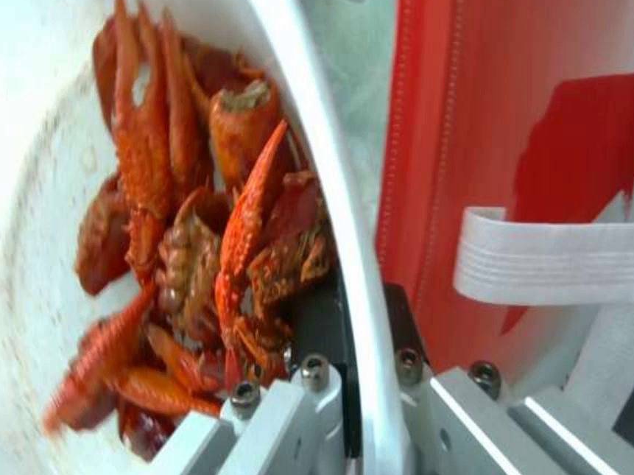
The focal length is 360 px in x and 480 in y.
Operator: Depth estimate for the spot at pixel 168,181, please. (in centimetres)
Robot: 14.3
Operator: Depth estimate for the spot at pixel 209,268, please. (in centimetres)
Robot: 13.2
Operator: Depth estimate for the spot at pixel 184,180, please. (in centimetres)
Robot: 14.1
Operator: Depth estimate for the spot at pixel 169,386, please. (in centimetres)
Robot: 14.6
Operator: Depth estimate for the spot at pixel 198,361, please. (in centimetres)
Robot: 14.0
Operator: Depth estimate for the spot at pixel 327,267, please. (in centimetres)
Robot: 11.7
